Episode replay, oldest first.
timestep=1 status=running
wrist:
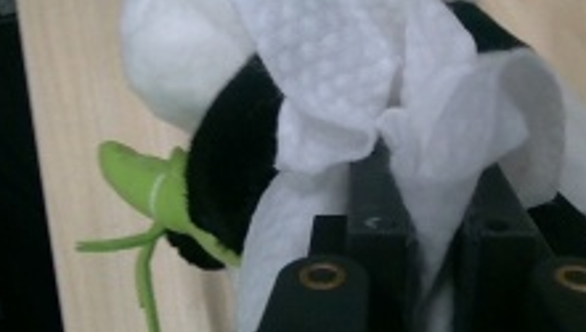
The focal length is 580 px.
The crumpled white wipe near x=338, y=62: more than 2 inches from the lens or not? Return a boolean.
True
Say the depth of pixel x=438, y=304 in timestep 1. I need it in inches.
Close to 3.3 inches.
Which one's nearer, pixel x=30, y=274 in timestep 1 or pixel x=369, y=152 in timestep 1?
Looks like pixel x=369, y=152 in timestep 1.
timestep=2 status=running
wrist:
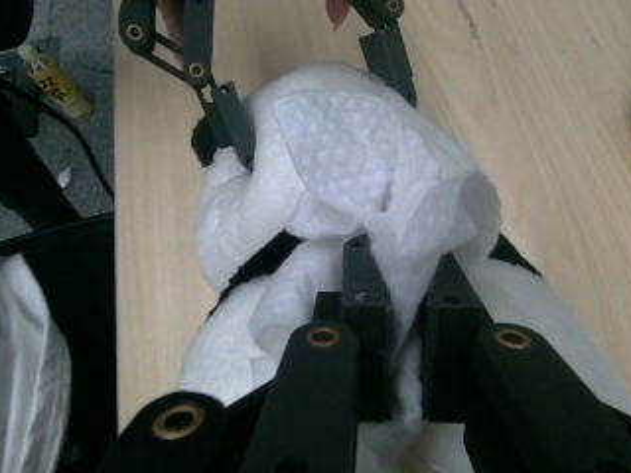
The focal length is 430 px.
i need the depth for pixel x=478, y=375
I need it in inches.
The camera is 2.6 inches from pixel x=478, y=375.
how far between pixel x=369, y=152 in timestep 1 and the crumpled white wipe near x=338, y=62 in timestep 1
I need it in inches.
About 0.7 inches.
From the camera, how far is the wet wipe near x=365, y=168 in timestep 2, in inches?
The depth is 4.7 inches.
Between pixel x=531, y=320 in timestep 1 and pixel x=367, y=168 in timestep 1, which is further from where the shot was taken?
Probably pixel x=367, y=168 in timestep 1.
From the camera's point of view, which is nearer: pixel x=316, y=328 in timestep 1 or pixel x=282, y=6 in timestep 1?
Pixel x=316, y=328 in timestep 1 is nearer.
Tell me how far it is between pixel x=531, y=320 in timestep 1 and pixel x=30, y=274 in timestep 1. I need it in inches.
Best guess: 13.7 inches.
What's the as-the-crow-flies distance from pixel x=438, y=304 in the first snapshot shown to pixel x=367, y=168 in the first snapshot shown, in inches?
It comes to 1.0 inches.
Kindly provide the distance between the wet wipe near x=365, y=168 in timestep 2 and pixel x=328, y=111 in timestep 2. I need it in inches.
0.9 inches
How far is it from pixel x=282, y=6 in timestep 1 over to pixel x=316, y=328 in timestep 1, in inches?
Around 2.6 inches.
